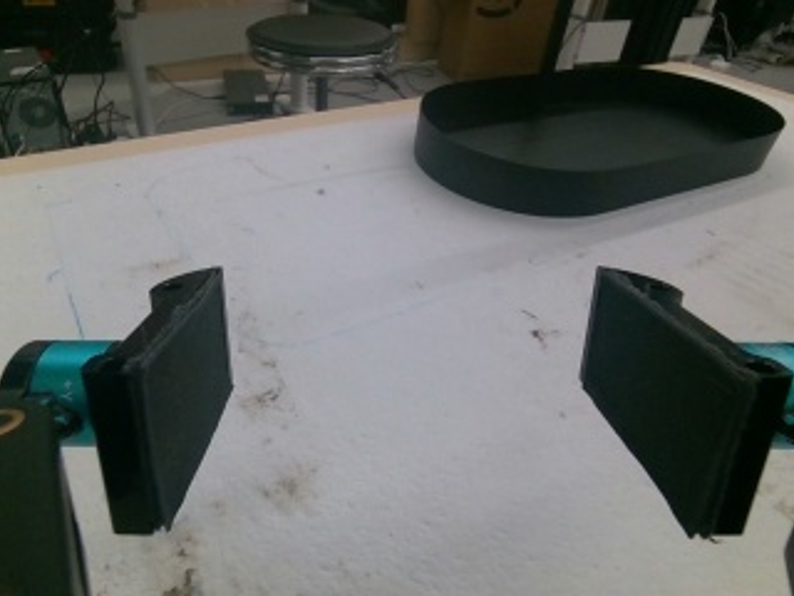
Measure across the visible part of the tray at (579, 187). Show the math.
Real size ≈ 25.1 cm
Edge pixels: (415, 141), (775, 141)
Apparent size = 775 - 415 = 360 px
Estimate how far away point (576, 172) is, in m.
0.301
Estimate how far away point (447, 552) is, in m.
0.159
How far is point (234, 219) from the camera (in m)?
0.296
